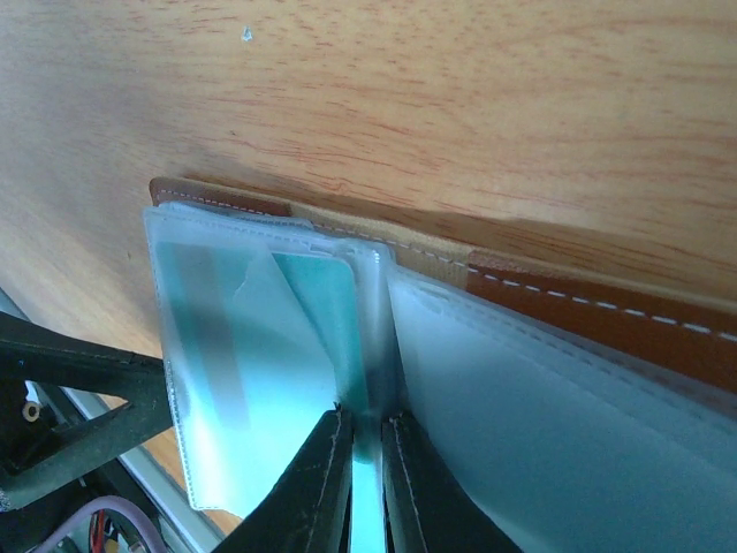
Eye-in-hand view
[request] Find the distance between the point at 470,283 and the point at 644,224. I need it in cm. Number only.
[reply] 2.6
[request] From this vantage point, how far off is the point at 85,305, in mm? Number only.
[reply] 232
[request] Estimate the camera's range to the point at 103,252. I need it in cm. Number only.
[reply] 18.8
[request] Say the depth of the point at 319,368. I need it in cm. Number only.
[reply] 9.1
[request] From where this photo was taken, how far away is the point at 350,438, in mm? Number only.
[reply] 85
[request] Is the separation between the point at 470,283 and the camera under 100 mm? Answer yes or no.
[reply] Yes.
